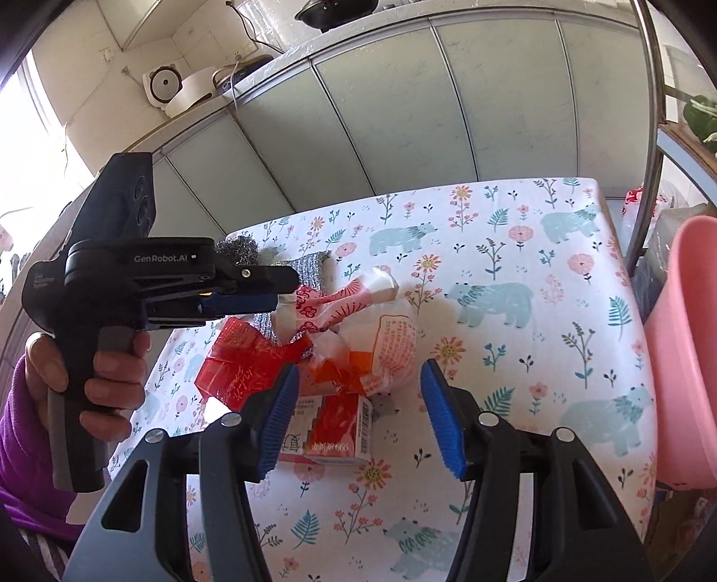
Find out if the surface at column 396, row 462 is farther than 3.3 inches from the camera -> Yep.
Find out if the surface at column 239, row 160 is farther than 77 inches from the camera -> Nope.
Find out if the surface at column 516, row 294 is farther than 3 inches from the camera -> Yep.
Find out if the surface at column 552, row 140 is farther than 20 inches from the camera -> Yep.
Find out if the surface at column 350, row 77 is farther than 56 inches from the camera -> Nope.
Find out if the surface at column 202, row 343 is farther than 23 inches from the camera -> Nope.
